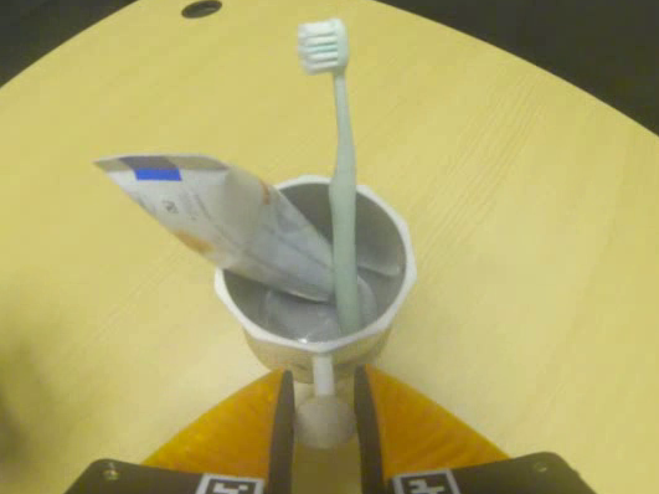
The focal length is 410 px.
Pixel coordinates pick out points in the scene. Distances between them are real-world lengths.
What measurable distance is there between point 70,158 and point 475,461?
359 millimetres

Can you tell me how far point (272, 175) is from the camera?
0.28 meters

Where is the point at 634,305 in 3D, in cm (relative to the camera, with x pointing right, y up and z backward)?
(23.8, -6.0, -24.3)

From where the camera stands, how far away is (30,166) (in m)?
0.28

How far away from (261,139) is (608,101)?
0.44 metres

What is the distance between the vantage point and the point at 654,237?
0.27 meters

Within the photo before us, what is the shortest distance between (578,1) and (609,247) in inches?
13.19

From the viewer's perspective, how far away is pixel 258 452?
0.293 ft

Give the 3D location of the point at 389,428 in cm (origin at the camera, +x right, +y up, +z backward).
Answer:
(1.7, -6.0, -10.3)

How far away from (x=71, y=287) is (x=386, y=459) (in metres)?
0.24

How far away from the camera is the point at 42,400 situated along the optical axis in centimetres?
19.5

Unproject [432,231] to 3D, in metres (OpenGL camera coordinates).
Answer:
(0.070, 0.011, -0.263)

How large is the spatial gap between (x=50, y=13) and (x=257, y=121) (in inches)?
31.82

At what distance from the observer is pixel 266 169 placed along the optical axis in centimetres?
28.4

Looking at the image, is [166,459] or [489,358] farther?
[489,358]

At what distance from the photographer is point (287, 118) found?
30.9 cm

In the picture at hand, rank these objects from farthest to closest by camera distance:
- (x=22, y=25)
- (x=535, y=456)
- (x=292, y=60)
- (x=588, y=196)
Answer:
1. (x=22, y=25)
2. (x=292, y=60)
3. (x=588, y=196)
4. (x=535, y=456)

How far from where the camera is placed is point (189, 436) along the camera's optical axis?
0.09 meters

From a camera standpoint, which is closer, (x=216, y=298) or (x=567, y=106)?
(x=216, y=298)

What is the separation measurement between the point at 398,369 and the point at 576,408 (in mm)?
134

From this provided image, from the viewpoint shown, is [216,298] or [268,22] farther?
[268,22]

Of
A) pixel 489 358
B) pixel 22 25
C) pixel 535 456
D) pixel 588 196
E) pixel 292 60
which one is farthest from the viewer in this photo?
pixel 22 25

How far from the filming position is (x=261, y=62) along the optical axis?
346mm
